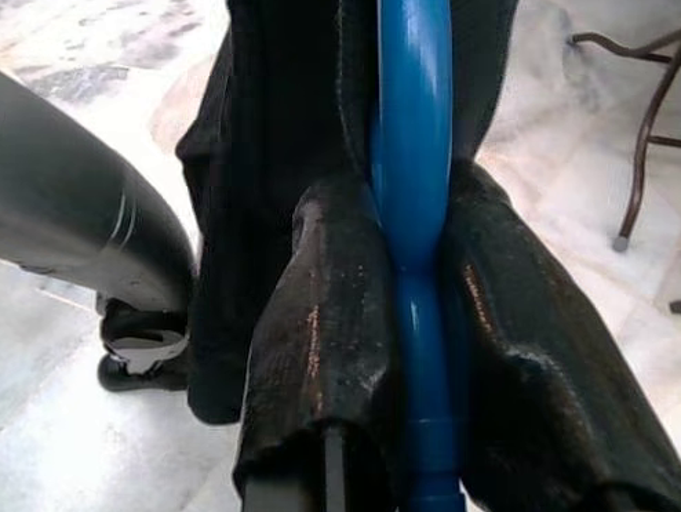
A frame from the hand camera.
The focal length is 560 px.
Question: Tell me the distance between the camera and the spot at pixel (570, 505).
(A) 117 mm (B) 71 mm
Answer: B

Question: Find the distance between the spot at pixel (193, 0) and the camera.
(A) 1286 mm (B) 2234 mm
Answer: A

Question: Is the separation between the spot at pixel (535, 158) and the camera under 600 mm?
(A) No (B) Yes
Answer: A

Question: Determine whether the spot at pixel (425, 474) is located at a distance greater than 160 mm from the camera.
(A) No (B) Yes
Answer: A

Question: Find the depth of the spot at pixel (554, 505).
(A) 35 mm (B) 105 mm (C) 73 mm (D) 51 mm
Answer: C

Question: Please report the distance between the lens and the spot at pixel (388, 31).
(A) 130 mm (B) 34 mm (C) 18 mm (D) 67 mm
Answer: D

